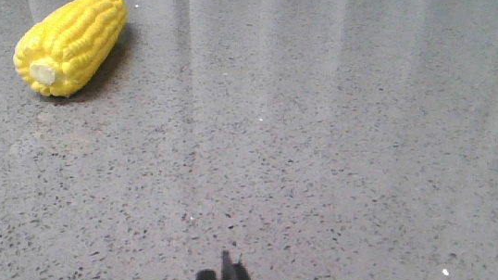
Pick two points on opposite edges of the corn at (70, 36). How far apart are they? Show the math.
Real size: about 5.1 cm
Endpoints: (49, 15), (99, 65)
Apparent size = sqrt((99 - 49)^2 + (65 - 15)^2) = 71 px
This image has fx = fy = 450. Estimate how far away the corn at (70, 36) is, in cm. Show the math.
Depth = focal length * real size / apparent size = 450 * 5.1 / 71 = 32.3 cm
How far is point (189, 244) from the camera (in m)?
0.20
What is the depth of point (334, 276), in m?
0.19
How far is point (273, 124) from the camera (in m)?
0.29
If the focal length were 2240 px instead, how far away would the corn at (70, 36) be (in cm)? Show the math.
Depth = focal length * real size / apparent size = 2240 * 5.1 / 71 = 160.9 cm
